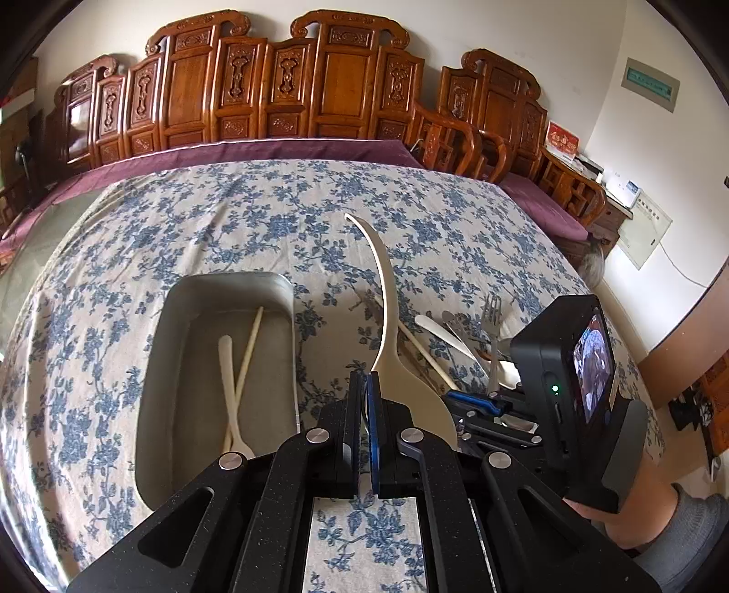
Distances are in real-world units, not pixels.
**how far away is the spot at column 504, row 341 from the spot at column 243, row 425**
Roughly 30.0 cm

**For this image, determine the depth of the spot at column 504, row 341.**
Roughly 31.3 cm

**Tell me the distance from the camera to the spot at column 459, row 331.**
Roughly 30.3 cm

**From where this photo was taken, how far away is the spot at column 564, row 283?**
Roughly 43.8 cm

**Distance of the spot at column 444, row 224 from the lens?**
Roughly 47.3 cm

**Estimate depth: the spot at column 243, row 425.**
Roughly 20.6 cm

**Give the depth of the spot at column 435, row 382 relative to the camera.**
Roughly 26.7 cm

